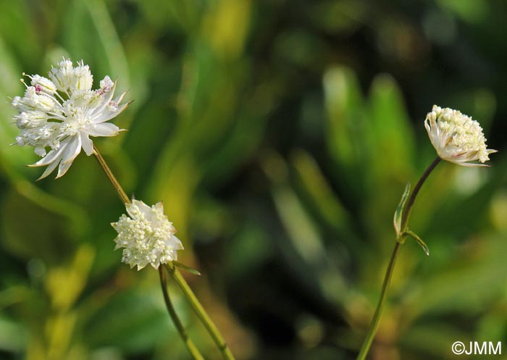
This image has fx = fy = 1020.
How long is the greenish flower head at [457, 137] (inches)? 0.5 inches
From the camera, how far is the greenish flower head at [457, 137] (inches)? 6.4 inches
